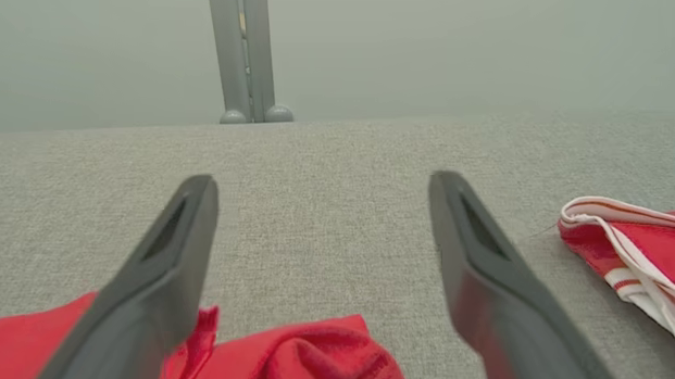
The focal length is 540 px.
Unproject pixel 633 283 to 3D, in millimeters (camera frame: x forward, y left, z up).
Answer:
(252, -132, -42)

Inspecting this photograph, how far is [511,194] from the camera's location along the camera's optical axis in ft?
1.131

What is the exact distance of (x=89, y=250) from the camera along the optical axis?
0.297m

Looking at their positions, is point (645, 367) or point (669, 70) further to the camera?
point (669, 70)

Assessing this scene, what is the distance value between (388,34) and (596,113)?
329 millimetres

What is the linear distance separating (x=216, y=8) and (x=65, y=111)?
0.270 meters

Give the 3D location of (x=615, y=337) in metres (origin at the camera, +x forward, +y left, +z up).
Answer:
(0.251, -0.123, -0.065)

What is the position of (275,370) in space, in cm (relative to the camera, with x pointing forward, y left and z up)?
(16.4, 1.9, -5.4)

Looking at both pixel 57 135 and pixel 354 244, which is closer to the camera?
pixel 354 244

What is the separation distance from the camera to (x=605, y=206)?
277 millimetres

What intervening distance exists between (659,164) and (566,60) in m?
0.420

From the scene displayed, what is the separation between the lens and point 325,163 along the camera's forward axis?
14.91 inches

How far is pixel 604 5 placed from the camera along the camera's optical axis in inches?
28.26

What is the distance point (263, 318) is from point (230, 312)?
16mm

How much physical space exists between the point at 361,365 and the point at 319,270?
98 millimetres

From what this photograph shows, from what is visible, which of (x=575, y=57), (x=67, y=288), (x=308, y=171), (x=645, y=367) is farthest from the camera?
(x=575, y=57)

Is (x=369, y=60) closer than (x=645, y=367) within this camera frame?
No

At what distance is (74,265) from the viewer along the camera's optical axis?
0.938ft

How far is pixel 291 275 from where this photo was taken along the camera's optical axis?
11.03 inches

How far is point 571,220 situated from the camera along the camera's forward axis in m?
0.273

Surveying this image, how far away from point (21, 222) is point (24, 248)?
0.100ft

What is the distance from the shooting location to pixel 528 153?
0.393 metres

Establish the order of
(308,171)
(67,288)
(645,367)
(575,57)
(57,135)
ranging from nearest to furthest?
(645,367)
(67,288)
(308,171)
(57,135)
(575,57)
